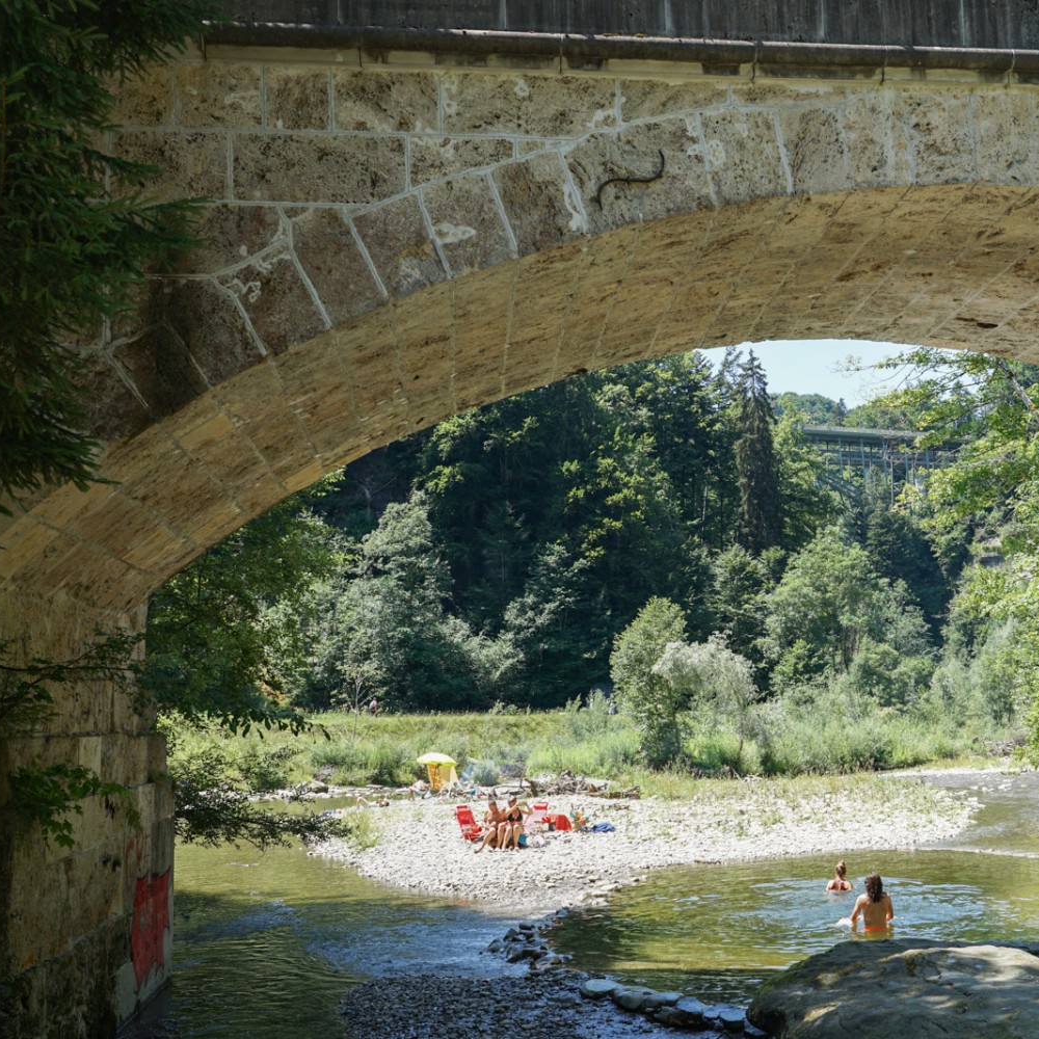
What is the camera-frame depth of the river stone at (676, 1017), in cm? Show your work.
Opposite edges: (653, 1014), (703, 1020)
True size across the line of sight ≈ 31.7 cm
Size in the image = sqrt((703 - 653)^2 + (1020 - 1014)^2) = 50 px
Focal length ≈ 1280 px
Depth = focal length * true size / size in the image = 1280 * 31.7 / 50 = 811.5 cm
